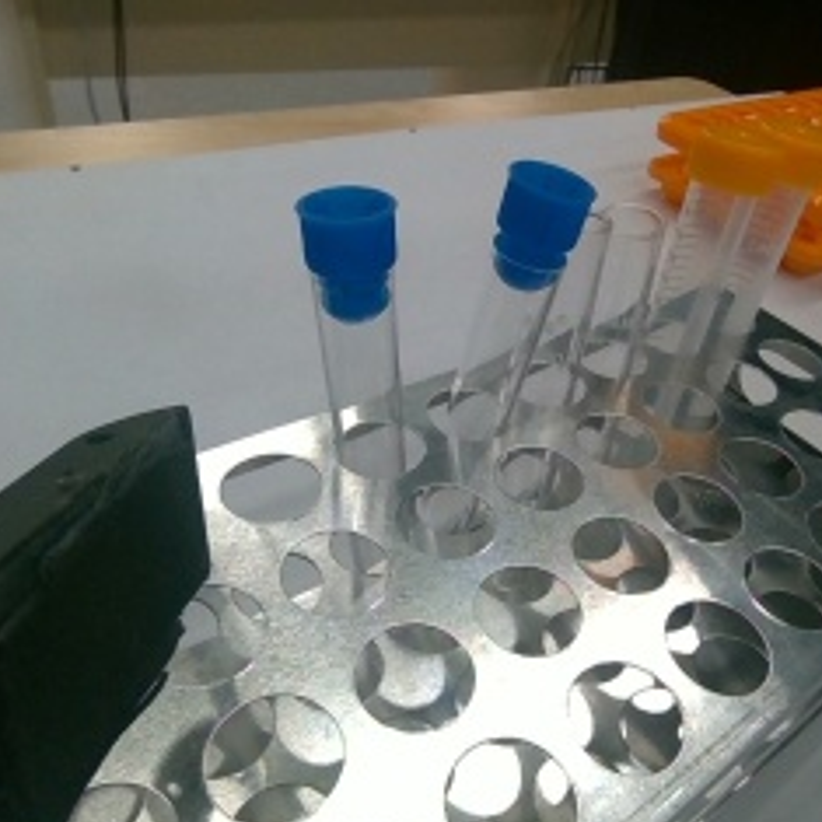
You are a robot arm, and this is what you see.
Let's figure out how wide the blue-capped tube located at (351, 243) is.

1.4 cm.

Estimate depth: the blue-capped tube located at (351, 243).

12.0 cm.

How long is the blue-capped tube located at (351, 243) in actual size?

5.5 cm.

